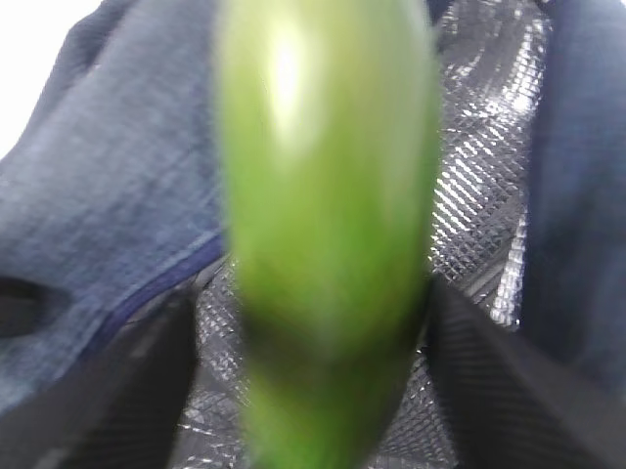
How far must the arm move sideways so the gripper is aligned with the cucumber at [328, 225]? 0.3 cm to the right, more or less.
